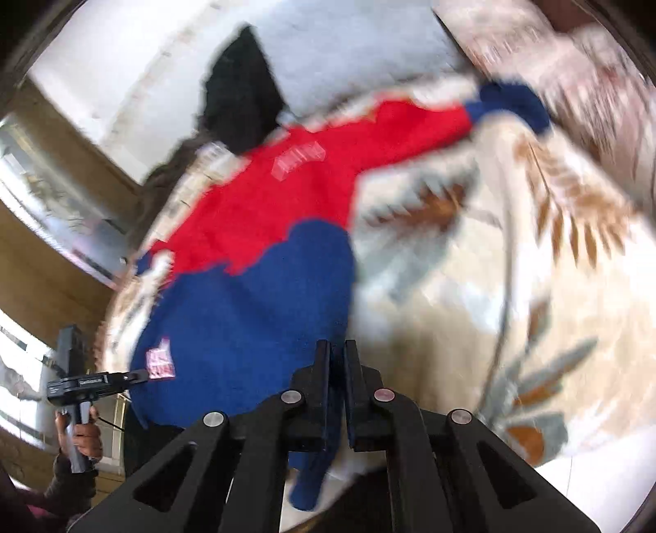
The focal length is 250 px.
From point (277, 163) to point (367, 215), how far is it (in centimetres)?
26.4

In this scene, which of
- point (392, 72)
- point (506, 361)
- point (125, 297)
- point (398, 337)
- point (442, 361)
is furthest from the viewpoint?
point (125, 297)

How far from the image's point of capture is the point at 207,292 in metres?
0.288

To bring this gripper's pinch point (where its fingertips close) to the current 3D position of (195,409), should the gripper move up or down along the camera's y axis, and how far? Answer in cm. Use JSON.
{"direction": "down", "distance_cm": 10.2}

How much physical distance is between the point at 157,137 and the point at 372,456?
1483 mm

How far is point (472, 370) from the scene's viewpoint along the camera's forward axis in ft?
0.438

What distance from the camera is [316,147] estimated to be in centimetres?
37.5

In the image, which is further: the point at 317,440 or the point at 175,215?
the point at 175,215

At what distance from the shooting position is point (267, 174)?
0.413 metres

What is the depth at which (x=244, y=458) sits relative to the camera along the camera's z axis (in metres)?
0.051

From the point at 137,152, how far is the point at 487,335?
5.378ft

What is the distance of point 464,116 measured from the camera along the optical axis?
0.215 meters

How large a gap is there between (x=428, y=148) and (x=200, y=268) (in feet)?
1.141

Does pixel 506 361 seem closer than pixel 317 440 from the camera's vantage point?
No

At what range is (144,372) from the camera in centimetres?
26.9

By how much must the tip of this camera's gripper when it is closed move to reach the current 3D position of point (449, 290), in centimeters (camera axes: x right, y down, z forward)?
(7.9, -3.0, 3.0)

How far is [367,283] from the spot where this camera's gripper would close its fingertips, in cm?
8.3

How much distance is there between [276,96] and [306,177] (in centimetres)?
35.6

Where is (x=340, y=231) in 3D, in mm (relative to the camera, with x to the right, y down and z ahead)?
(8, -47, 237)

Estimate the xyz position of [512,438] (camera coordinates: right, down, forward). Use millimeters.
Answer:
(112, 98, 104)

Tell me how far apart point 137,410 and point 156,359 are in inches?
3.79

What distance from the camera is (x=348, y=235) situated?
9.25 inches

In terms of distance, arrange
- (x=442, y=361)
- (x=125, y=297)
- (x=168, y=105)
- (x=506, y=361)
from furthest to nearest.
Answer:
(x=168, y=105) → (x=125, y=297) → (x=442, y=361) → (x=506, y=361)

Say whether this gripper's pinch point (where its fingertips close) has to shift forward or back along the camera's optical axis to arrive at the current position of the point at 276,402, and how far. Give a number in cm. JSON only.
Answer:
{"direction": "back", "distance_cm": 5.4}

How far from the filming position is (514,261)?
13.2cm

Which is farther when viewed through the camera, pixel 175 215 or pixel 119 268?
pixel 119 268

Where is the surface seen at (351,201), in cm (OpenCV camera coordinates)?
(2.1, -8.5, 26.2)
